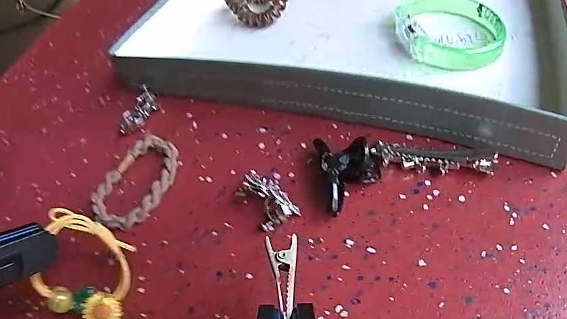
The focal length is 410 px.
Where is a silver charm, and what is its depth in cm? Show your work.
Position in the image: (148, 105)
Edges: (119, 128), (153, 95)
Size in the image = √((153 - 119)² + (128 - 95)²) = 47 px
Actual size ≈ 3.1 cm
Depth = focal length · actual size / size in the image = 410 · 3.1 / 47 = 27.0 cm
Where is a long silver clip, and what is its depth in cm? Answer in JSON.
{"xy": [282, 260], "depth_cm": 14.6}
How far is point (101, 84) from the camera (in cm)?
30.1
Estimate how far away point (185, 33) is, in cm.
30.8
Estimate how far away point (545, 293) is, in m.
0.150
